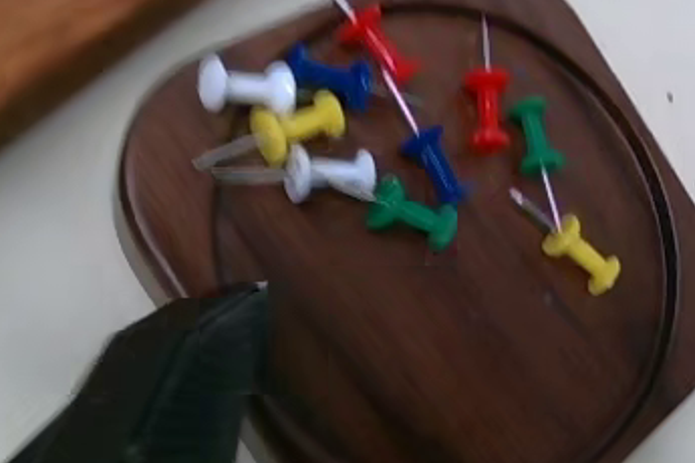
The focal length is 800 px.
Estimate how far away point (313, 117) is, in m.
0.127
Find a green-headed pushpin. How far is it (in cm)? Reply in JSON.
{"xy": [391, 208], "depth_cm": 13.2}
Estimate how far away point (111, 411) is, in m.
0.067
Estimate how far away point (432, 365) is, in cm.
12.8
